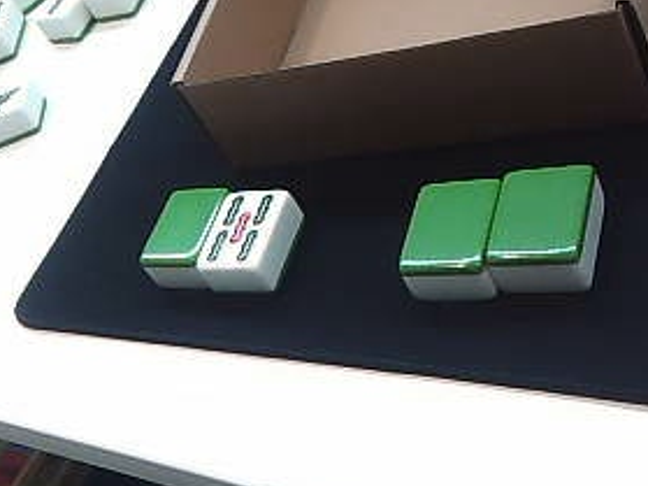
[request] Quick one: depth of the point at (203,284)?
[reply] 18.3 inches
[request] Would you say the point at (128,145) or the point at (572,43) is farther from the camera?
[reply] the point at (128,145)
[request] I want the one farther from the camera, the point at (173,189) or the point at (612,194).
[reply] the point at (173,189)
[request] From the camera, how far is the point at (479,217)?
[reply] 15.9 inches
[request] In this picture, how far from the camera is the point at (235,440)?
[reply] 16.4 inches
